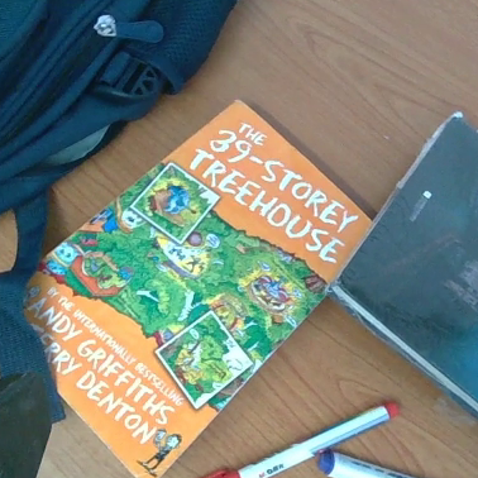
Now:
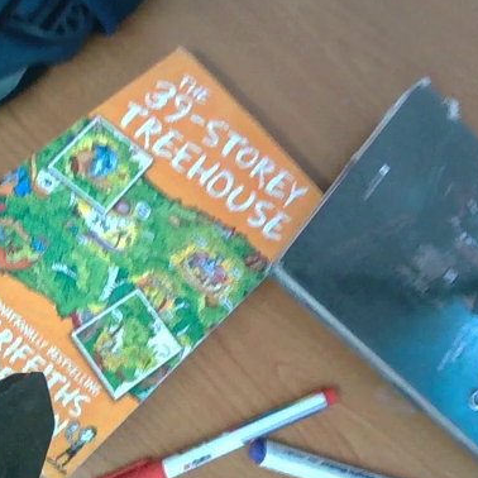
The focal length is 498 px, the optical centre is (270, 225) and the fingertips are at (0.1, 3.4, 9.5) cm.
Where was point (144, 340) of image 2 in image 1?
[219, 356]
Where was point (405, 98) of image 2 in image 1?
[440, 130]
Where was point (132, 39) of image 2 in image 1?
[195, 96]
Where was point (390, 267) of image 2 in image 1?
[439, 282]
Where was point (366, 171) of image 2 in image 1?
[410, 197]
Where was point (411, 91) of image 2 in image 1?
[446, 124]
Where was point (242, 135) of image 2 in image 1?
[296, 172]
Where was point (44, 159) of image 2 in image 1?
[127, 200]
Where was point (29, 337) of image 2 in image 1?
[119, 354]
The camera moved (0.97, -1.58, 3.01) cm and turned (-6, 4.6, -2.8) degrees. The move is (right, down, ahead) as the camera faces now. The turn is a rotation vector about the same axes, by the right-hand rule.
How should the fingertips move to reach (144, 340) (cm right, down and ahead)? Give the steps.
Match in image 1: (219, 356)
Lens distortion: small
With the camera's turn undone = (219, 356) rotated by (6, -4.6, 2.8) degrees = (175, 299)
Parallax in y = 299 - 340 = -41 px
Pixels from centre = 299 - 225 = 74 px
Depth = (focal length · move down - pixels from centre · move ahead) / parallax = (498 · (-1.58) - 74 · 3.01) / (-41) = (-786.84 - 222.74) / (-41) = -1009.58 / (-41) = 24.6 cm
Right of the camera = (x - centre x) · depth / focal length = (144 - 270) · 24.6 / 498 = -6.2 cm
Down from the camera = (y - centre y) · depth / focal length = (340 - 225) · 24.6 / 498 = 5.7 cm
Offset = (right, down, depth) - fingertips = (-6.2, 5.7, 24.6) - (0.1, 3.4, 9.5) = (-6.3, 2.3, 15.1) cm
Would the fingertips close on that exact spot? no
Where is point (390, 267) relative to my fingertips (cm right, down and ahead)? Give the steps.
Match in image 1: (439, 282)
Lens distortion: small
With the camera's turn undone = (439, 282) rotated by (6, -4.6, 2.8) degrees = (393, 236)
Parallax in y = 236 - 267 = -31 px
Pixels from centre = 236 - 225 = 11 px
Depth = (focal length · move down - pixels from centre · move ahead) / parallax = (498 · (-1.58) - 11 · 3.01) / (-31) = (-786.84 - 33.11) / (-31) = -819.95 / (-31) = 26.5 cm
Right of the camera = (x - centre x) · depth / focal length = (390 - 270) · 26.5 / 498 = 6.4 cm
Down from the camera = (y - centre y) · depth / focal length = (267 - 225) · 26.5 / 498 = 2.2 cm
Offset = (right, down, depth) - fingertips = (6.4, 2.2, 26.5) - (0.1, 3.4, 9.5) = (6.3, -1.2, 17.0) cm
Would the fingertips close on that exact spot? no
